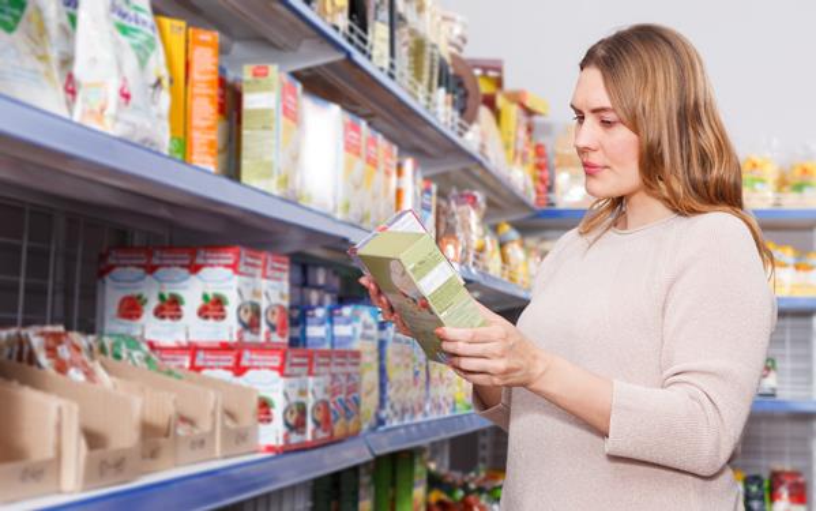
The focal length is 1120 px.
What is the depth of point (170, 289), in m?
2.131
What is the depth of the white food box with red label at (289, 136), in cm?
223.0
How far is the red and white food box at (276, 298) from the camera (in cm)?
228.5
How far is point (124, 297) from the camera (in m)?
2.148
